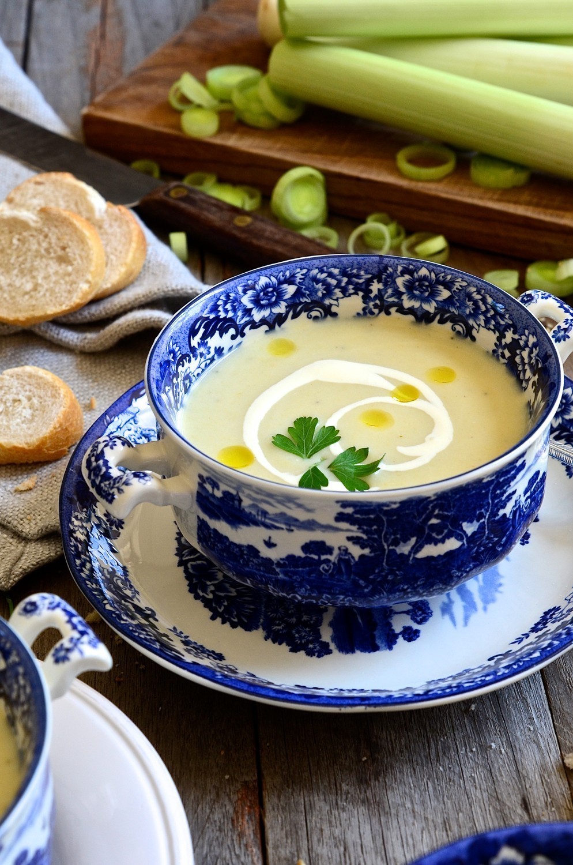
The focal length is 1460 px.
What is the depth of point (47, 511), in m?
0.465
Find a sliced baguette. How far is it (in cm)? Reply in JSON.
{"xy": [120, 248], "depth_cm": 56.3}
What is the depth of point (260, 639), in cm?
39.6
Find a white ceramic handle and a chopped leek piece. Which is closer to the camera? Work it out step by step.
White ceramic handle: at (131, 476), depth ≈ 38.4 cm
Chopped leek piece: at (300, 198), depth ≈ 60.8 cm
Depths: 38.4 < 60.8
Closer to the camera: white ceramic handle
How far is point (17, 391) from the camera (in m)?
0.503
